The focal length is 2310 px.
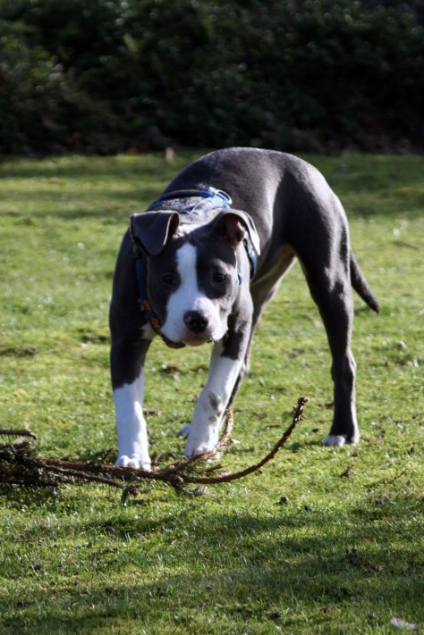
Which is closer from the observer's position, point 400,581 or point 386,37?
point 400,581

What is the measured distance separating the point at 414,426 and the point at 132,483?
2.96 m

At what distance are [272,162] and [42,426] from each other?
2084mm

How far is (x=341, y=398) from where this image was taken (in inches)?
523

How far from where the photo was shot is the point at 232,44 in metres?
37.1

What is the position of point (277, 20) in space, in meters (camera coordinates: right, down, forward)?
(1.07, -4.86, 37.74)

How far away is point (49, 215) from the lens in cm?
2695

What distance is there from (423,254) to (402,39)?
48.0 feet

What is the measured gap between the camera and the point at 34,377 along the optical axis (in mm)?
16156

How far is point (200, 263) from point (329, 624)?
3213 mm

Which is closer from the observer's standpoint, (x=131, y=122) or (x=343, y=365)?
(x=343, y=365)

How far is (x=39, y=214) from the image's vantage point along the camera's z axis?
2699 centimetres

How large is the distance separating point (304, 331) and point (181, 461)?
25.6 feet

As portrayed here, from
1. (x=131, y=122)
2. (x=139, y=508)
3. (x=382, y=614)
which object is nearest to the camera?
(x=382, y=614)

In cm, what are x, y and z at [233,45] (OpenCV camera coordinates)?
(34, -435, 3702)

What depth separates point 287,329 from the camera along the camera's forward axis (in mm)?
19296

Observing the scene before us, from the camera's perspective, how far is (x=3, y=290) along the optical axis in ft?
69.6

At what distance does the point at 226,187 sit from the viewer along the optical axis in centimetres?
1264

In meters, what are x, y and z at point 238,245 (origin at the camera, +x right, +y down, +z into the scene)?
(0.13, -0.36, 11.57)

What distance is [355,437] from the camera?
1325 centimetres

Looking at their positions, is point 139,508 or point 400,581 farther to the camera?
point 139,508

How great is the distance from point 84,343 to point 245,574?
29.6 feet

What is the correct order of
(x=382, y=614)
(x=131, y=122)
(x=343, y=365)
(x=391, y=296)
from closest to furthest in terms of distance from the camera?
(x=382, y=614) < (x=343, y=365) < (x=391, y=296) < (x=131, y=122)
